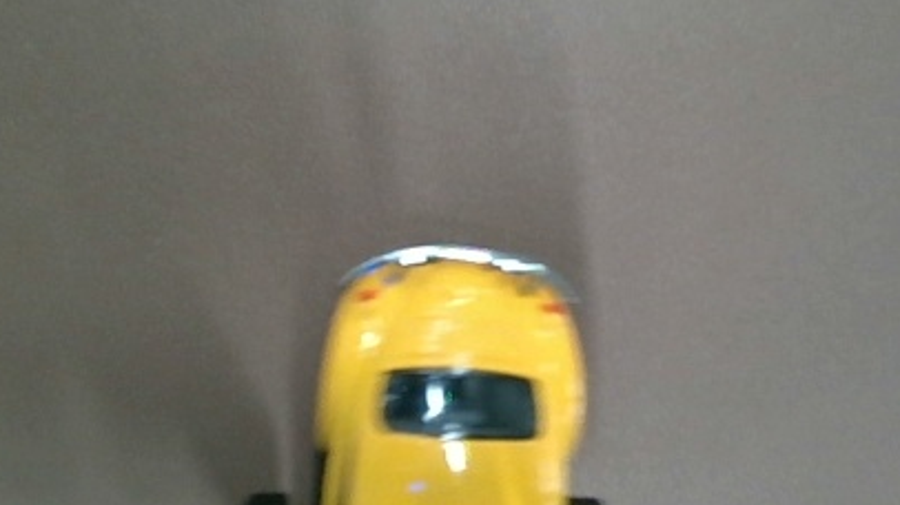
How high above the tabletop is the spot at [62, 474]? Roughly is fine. 0 mm
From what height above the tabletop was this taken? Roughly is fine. 160 mm
